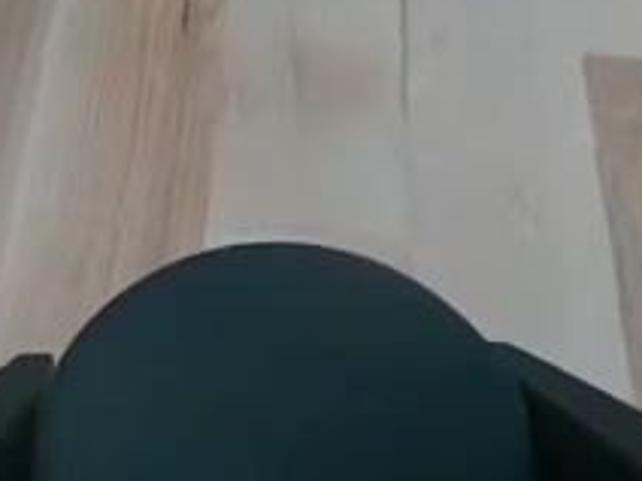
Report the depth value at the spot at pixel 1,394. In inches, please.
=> Close to 3in.
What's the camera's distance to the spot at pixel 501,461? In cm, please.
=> Depth: 9cm.
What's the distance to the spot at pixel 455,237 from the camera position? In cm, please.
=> Roughly 22cm from the viewpoint.
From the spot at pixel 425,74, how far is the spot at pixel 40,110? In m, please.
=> Looks like 0.09m.
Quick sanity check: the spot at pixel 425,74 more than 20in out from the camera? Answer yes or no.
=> no
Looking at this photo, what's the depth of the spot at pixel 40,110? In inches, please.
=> Looks like 9in.
